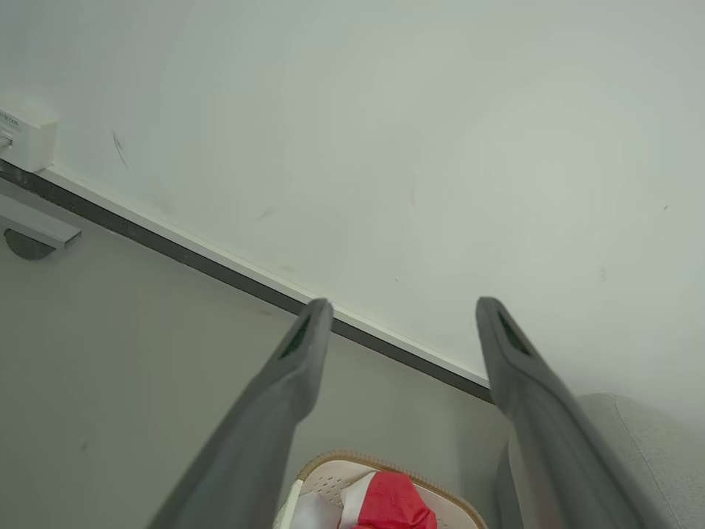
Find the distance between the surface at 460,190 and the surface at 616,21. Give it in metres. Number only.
0.322
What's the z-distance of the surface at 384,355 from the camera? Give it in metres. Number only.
0.839
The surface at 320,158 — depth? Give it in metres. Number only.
0.624
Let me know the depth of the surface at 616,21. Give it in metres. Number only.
0.462
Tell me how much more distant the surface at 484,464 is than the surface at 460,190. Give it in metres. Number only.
0.106
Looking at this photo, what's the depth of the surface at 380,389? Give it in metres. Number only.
0.754
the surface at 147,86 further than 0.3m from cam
Yes
